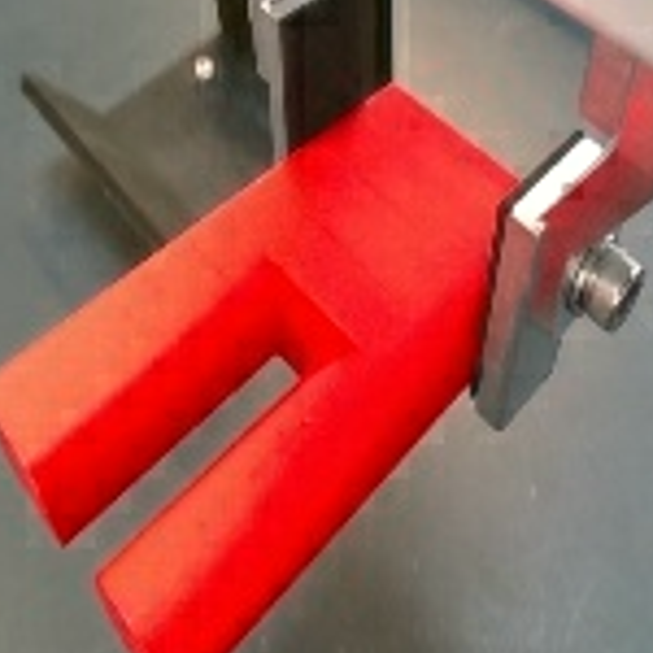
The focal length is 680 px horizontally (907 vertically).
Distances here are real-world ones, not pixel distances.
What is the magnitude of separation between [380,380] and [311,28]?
60mm

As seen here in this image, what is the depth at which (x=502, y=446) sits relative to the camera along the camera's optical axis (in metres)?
0.233

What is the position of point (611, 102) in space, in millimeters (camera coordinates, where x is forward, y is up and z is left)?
(108, 26, -45)

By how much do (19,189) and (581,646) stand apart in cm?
27.9

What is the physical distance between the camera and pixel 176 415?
0.127 meters

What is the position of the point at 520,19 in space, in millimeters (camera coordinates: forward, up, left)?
(358, 118, -100)

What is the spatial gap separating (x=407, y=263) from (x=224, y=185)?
18.0 cm

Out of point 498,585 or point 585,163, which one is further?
point 498,585

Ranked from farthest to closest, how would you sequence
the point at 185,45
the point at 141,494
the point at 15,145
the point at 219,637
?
the point at 185,45, the point at 15,145, the point at 141,494, the point at 219,637

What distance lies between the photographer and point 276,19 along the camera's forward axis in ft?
0.467

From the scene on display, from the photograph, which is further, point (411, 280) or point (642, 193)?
point (411, 280)

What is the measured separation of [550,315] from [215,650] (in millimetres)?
73

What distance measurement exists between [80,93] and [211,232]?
0.251 metres

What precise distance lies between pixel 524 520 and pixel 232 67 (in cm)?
21.8

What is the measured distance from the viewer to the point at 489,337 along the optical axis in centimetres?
12.9

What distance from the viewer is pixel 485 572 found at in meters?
0.211

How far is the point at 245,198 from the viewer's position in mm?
144

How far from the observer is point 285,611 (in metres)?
0.211

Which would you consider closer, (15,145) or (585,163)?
(585,163)

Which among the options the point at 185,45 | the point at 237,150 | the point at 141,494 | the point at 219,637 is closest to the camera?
the point at 219,637

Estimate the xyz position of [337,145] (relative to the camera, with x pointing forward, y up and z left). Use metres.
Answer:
(0.156, 0.030, -0.003)

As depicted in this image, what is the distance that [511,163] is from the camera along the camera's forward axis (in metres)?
0.304

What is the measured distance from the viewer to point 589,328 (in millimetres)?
255
